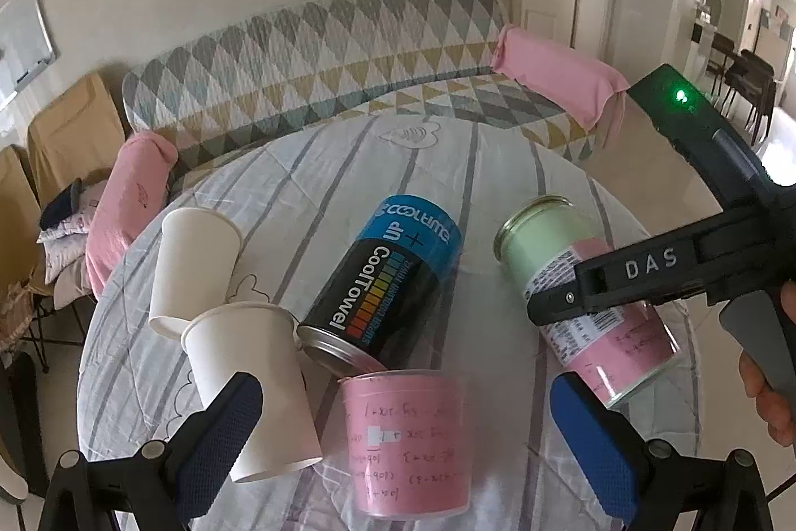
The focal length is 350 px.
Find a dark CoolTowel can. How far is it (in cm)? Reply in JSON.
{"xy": [362, 324], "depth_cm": 17.2}
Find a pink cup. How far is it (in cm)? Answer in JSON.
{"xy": [410, 452], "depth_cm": 13.5}
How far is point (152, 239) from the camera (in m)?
0.308
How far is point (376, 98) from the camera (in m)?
1.213
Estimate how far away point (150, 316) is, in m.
0.196
